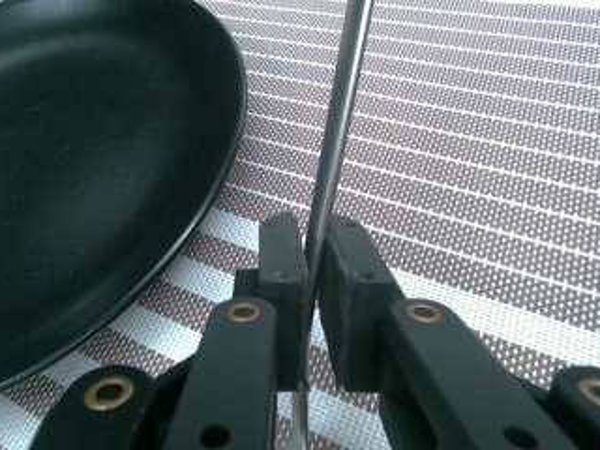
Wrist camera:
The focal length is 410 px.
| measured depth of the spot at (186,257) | 14.7 cm |
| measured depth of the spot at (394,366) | 7.2 cm |
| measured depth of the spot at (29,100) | 19.2 cm |
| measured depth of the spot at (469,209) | 14.6 cm |
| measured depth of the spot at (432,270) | 13.6 cm |
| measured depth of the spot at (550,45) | 18.3 cm |
